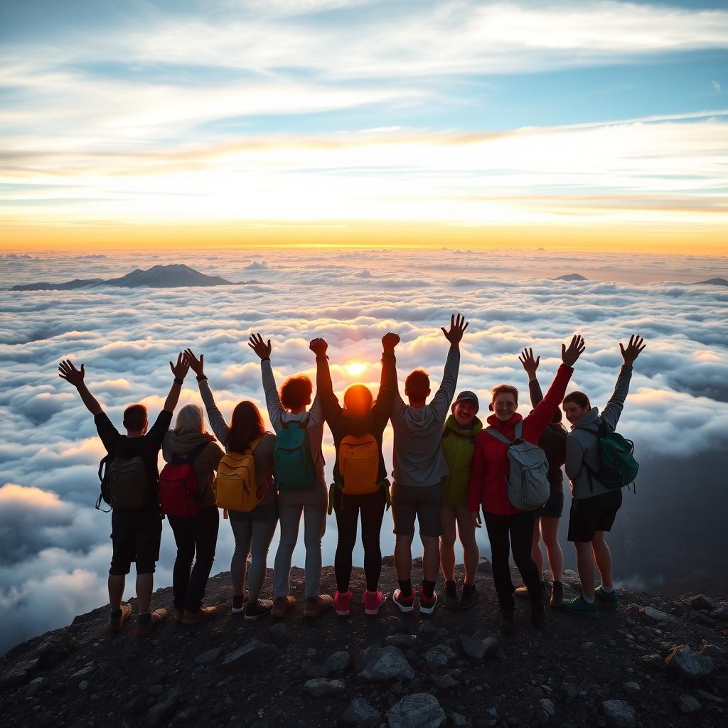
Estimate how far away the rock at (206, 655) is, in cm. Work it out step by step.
Endpoints: (194, 662), (222, 651)
True span ~ 31.2 cm
Span in the image = sqrt((222 - 194)**2 + (662 - 651)**2) = 30 px
Focal length ~ 450 px
Distance = focal length * true span / span in the image = 450 * 31.2 / 30 = 468.0 cm
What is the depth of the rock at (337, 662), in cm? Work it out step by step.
Endpoints: (326, 661), (350, 661)
True span ~ 23.9 cm
Span in the image = 350 - 326 = 24 px
Distance = focal length * true span / span in the image = 450 * 23.9 / 24 = 448.1 cm
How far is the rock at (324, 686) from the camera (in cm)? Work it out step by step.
Endpoints: (304, 687), (345, 687)
True span ~ 38.0 cm
Span in the image = 345 - 304 = 41 px
Distance = focal length * true span / span in the image = 450 * 38.0 / 41 = 417.1 cm
